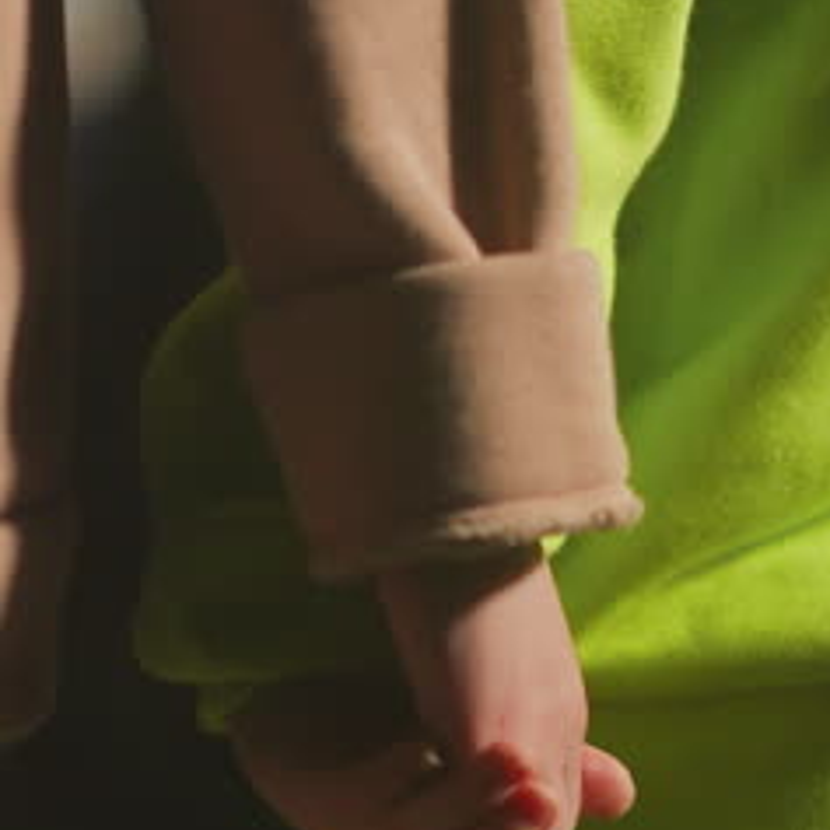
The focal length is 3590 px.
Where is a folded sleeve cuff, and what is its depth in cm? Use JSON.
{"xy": [443, 407], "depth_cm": 148.9}
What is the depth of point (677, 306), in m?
1.76
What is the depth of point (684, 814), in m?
1.72
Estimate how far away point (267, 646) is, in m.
1.68
